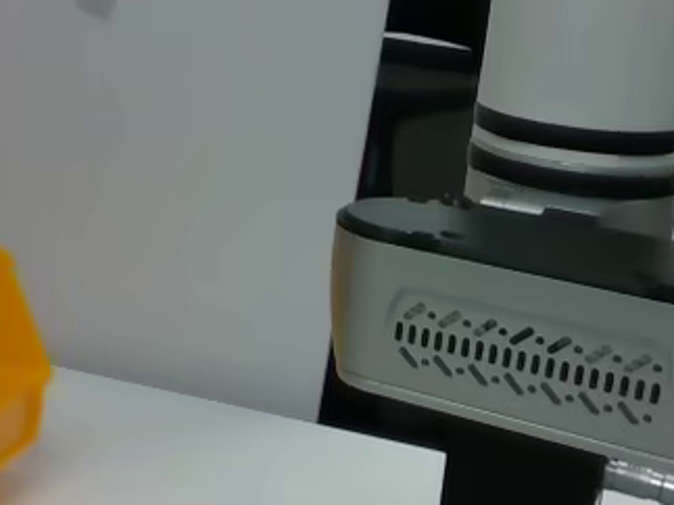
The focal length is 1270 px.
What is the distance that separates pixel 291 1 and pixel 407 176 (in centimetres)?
110.2

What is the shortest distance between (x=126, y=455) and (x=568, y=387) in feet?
1.45

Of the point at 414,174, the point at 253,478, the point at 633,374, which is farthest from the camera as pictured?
the point at 414,174

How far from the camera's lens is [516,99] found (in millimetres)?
381

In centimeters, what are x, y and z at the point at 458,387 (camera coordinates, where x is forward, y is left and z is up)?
(34.7, -3.2, -3.6)

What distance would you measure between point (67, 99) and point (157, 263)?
0.441 feet

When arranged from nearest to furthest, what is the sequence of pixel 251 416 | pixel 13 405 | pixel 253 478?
1. pixel 13 405
2. pixel 253 478
3. pixel 251 416

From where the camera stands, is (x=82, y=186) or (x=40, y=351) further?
(x=82, y=186)

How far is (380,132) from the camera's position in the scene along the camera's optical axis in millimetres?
1973

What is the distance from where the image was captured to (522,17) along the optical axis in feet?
1.25

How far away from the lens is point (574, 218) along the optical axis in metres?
0.38

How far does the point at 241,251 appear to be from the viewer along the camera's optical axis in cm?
89.9

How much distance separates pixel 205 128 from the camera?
2.913 ft

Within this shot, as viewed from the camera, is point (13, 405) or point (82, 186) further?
point (82, 186)

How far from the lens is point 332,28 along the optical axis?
34.52 inches

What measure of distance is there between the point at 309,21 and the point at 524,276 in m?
0.57

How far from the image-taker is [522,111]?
0.38m

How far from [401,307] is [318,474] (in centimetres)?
42.8

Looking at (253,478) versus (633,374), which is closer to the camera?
(633,374)

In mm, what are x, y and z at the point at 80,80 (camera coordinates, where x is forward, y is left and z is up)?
(888, 182, 123)

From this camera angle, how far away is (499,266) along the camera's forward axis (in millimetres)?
336

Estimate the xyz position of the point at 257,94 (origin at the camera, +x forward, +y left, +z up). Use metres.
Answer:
(0.884, 0.055, 0.110)

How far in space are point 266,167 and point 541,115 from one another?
20.68 inches
